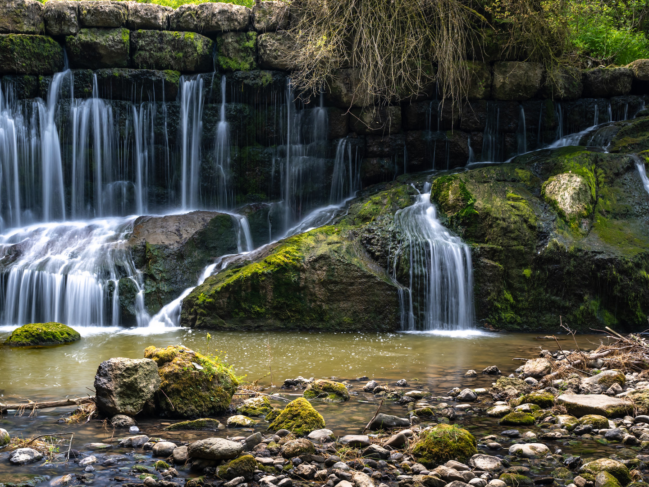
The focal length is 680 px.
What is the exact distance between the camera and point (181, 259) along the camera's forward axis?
1100 centimetres

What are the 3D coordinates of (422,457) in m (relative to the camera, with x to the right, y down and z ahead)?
(0.56, 1.24, 3.96)

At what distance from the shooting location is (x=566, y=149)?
11.9 m

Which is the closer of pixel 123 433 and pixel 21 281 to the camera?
pixel 123 433

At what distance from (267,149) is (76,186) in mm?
3777

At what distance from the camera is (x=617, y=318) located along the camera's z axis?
9.84 meters

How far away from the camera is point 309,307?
32.0 feet

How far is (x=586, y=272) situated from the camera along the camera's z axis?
32.2ft

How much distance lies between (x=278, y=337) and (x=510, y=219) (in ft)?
12.7

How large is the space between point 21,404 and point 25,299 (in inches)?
222

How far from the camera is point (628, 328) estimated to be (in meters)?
9.80

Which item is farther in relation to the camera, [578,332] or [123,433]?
[578,332]

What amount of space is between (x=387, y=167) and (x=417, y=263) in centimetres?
367

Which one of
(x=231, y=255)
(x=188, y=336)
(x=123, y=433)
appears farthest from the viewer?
(x=231, y=255)

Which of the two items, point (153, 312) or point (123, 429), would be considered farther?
point (153, 312)

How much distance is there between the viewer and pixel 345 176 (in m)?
13.3

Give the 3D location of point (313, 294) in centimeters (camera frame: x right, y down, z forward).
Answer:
(-16, 73, 976)

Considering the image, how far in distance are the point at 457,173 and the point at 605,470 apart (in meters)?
8.12

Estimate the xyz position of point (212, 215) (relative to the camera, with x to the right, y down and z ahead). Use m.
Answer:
(-1.98, -0.50, 11.93)

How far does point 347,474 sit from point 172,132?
10548mm

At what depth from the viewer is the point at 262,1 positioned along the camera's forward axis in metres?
13.0

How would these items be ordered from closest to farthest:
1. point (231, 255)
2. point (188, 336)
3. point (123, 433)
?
point (123, 433)
point (188, 336)
point (231, 255)

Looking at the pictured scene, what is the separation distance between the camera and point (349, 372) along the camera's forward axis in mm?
6765
